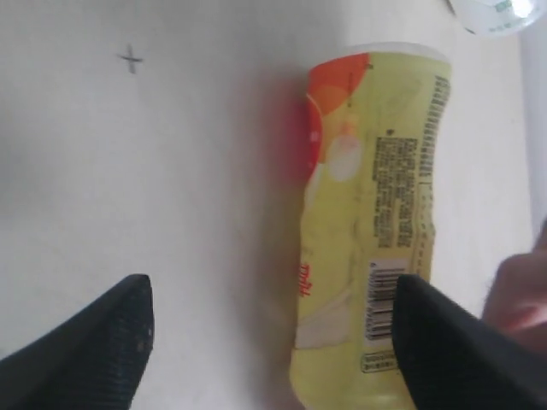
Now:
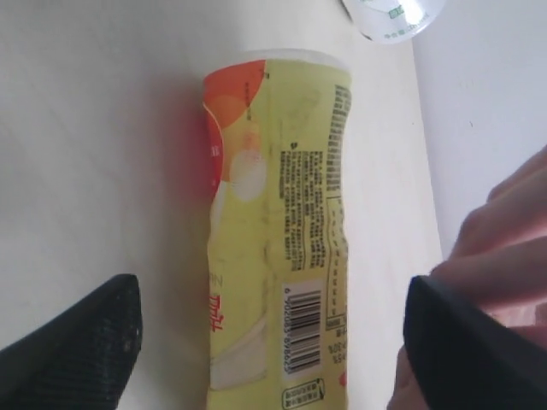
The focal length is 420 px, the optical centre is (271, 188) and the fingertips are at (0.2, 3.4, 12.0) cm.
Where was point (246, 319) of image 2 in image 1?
[332, 287]
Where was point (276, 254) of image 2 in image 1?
[364, 231]
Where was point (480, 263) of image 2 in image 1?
out of view
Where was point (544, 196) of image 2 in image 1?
out of view
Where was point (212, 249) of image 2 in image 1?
[305, 224]
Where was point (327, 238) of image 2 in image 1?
[416, 221]
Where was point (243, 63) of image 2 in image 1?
[348, 56]
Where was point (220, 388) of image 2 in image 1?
[304, 347]
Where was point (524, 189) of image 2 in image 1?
out of view
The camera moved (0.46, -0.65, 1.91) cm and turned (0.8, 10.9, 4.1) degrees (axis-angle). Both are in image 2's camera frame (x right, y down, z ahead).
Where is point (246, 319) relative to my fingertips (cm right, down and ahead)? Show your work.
Same point in image 1: (332, 287)
Lens distortion: small
Corrected for the turn = (332, 287) rotated by (-0.8, -10.9, -4.1) degrees = (259, 290)
Disparity in y = 290 - 319 = -29 px
Pixels from centre = 290 - 188 = 102 px
Depth = (focal length * move down - pixels from centre * move ahead) / disparity = (420 * (-0.65) - 102 * 1.91) / (-29) = (-273 - 194.82) / (-29) = -467.82 / (-29) = 16.1 cm
Right of the camera = (x - centre x) * depth / focal length = (246 - 271) * 16.1 / 420 = -1.0 cm
Down from the camera = (y - centre y) * depth / focal length = (319 - 188) * 16.1 / 420 = 5.0 cm
Offset = (right, down, depth) - fingertips = (-1.0, 5.0, 16.1) - (0.2, 3.4, 12.0) = (-1.2, 1.6, 4.1) cm
Between the fingers? no
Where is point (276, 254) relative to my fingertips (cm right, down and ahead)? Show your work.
Same point in image 1: (364, 231)
Lens distortion: small
Corrected for the turn = (364, 231) rotated by (-0.8, -10.9, -4.1) degrees = (286, 232)
Disparity in y = 232 - 254 = -22 px
Pixels from centre = 232 - 188 = 44 px
Depth = (focal length * move down - pixels from centre * move ahead) / disparity = (420 * (-0.65) - 44 * 1.91) / (-22) = (-273 - 84.04) / (-22) = -357.04 / (-22) = 16.2 cm
Right of the camera = (x - centre x) * depth / focal length = (276 - 271) * 16.2 / 420 = 0.2 cm
Down from the camera = (y - centre y) * depth / focal length = (254 - 188) * 16.2 / 420 = 2.5 cm
Offset = (right, down, depth) - fingertips = (0.2, 2.5, 16.2) - (0.2, 3.4, 12.0) = (0.0, -0.9, 4.2) cm
Between the fingers? no
